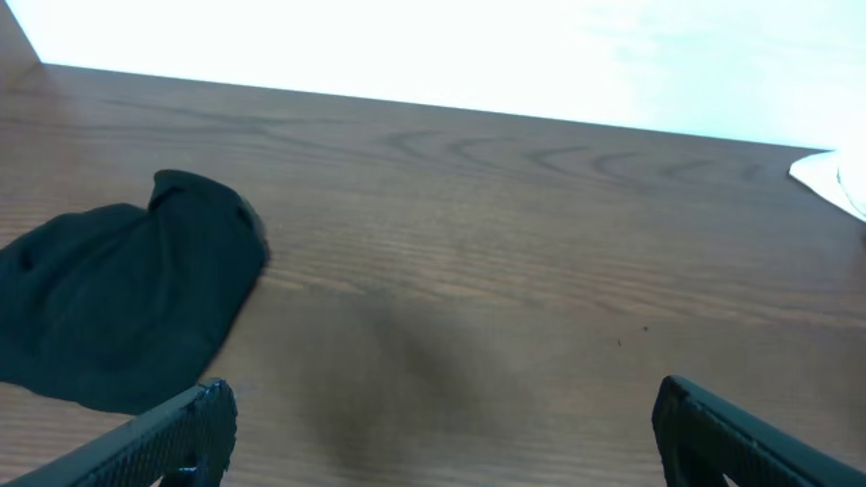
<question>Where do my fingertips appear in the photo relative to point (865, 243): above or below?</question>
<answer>below</answer>
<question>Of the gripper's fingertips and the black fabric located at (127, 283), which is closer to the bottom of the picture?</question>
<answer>the gripper's fingertips</answer>
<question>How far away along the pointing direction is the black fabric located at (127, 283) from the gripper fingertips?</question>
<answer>243 millimetres</answer>
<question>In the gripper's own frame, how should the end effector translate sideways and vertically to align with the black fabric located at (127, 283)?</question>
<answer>259 millimetres left, 118 millimetres down</answer>
